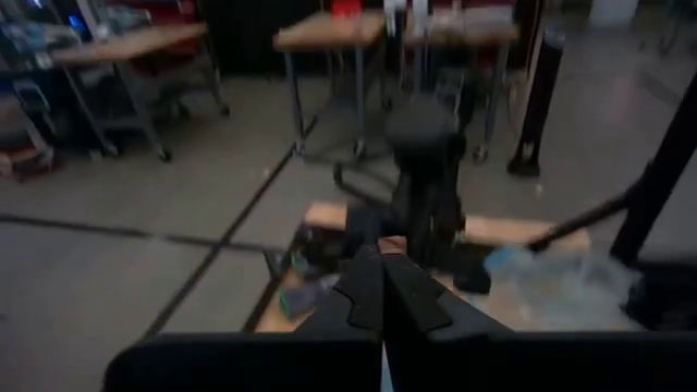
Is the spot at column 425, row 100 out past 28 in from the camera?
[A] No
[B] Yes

[A] No

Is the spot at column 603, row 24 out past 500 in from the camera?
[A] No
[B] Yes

[A] No

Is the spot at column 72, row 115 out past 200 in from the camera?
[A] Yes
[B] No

[B] No

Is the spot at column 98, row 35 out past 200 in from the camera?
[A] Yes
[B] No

[B] No

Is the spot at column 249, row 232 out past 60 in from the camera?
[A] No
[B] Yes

[B] Yes

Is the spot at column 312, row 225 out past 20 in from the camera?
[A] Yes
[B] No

[A] Yes

